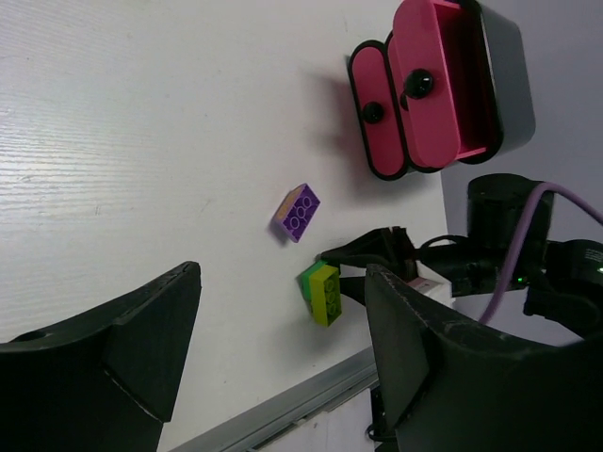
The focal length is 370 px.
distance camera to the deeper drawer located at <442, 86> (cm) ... 37.4
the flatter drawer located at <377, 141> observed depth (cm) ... 53.0
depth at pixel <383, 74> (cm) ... 50.1
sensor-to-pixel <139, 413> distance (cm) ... 9.3
